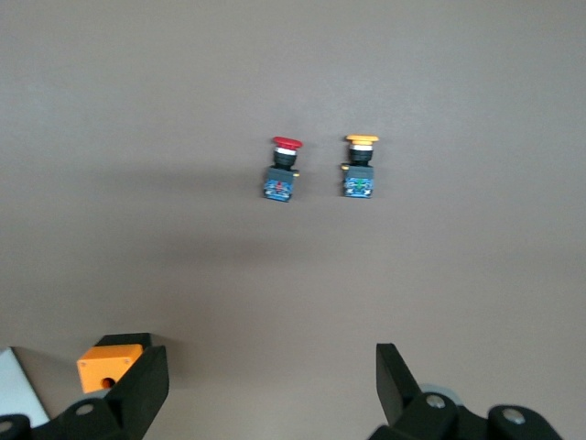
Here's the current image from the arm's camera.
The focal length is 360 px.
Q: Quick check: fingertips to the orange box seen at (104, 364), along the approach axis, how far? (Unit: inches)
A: 11.2 inches
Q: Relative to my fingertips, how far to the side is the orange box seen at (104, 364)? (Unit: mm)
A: 237 millimetres to the left
